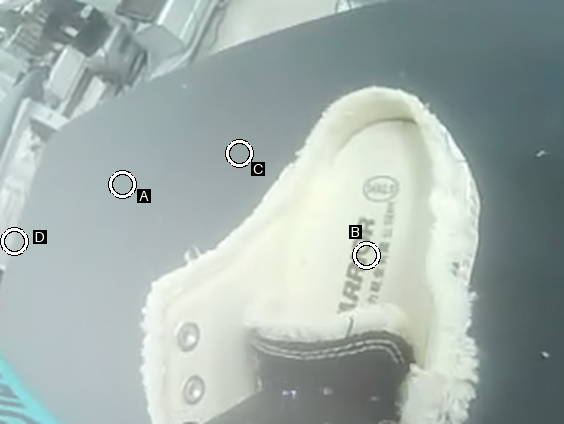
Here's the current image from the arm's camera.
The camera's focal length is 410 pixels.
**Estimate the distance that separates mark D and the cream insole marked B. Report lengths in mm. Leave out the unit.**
571

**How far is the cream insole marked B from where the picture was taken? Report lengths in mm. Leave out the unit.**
156

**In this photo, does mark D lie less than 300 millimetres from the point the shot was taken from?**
no

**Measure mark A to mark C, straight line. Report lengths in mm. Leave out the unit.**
147

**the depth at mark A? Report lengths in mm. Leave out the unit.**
366

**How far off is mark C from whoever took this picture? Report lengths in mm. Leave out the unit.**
281

